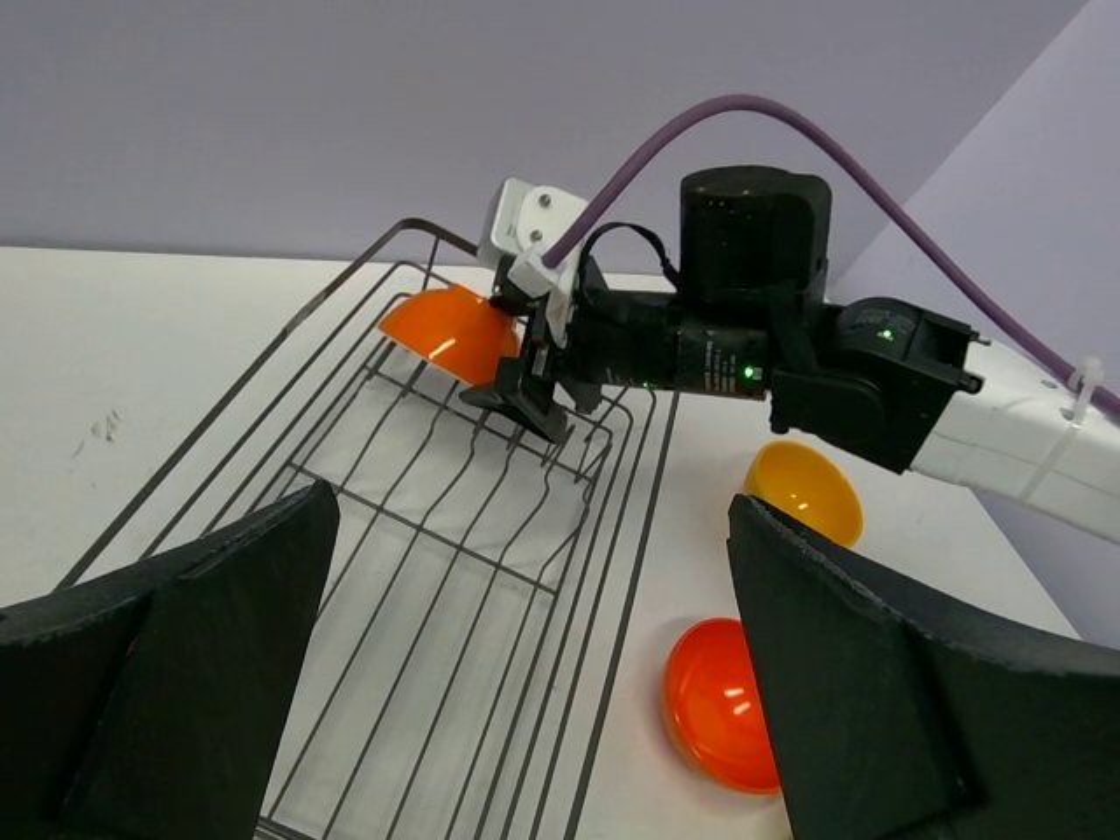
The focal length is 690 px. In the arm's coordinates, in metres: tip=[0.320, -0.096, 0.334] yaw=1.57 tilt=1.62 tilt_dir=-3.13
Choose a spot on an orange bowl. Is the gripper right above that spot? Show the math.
Orange bowl: at (713, 709)
Where the gripper would land: (333, 820)
Error right in the image: about 0.238 m
Error up in the image: about 0.086 m
Image right, in the arm's axes = (cos(yaw), sin(yaw)) = (cos(1.57), sin(1.57)) = (0.001, 1.000)
Image up, in the arm's axes = (-sin(yaw), cos(yaw)) = (-1.000, 0.001)
Move = error right * image right + error up * image up = 0.238 * (0.001, 1.000) + 0.086 * (-1.000, 0.001) = (-0.086, 0.238) m
New position = tip + move = (0.320, -0.096) + (-0.086, 0.238) = (0.234, 0.142) m
Length of the move = sqrt((-0.086)^2 + 0.238^2) = 0.253 m
Lined up (within 0.02 m)? 0.253 >= 0.02, so no
